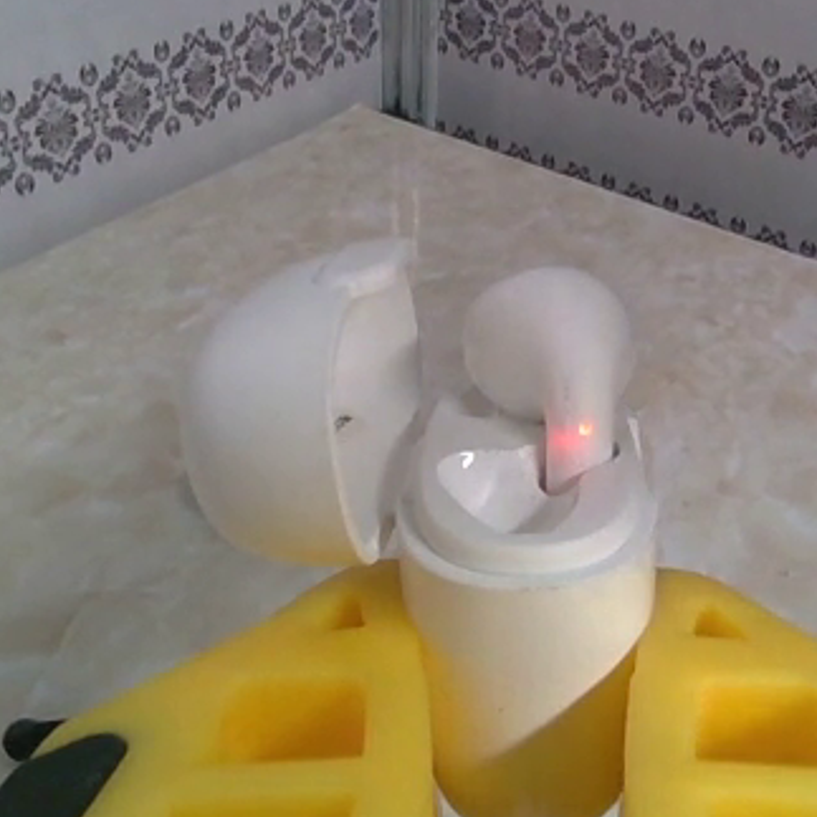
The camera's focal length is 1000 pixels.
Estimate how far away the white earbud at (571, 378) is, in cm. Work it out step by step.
Real size ≈ 1.8 cm
Opposite edges: (504, 282), (616, 442)
Size in pixels = √((616 - 504)² + (442 - 282)²) = 195 px
Distance from the camera = focal length × real size / size in pixels = 1000 × 1.8 / 195 = 9.2 cm
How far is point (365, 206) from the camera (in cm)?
72.1
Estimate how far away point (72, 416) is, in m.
0.512
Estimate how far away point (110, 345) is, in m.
0.565
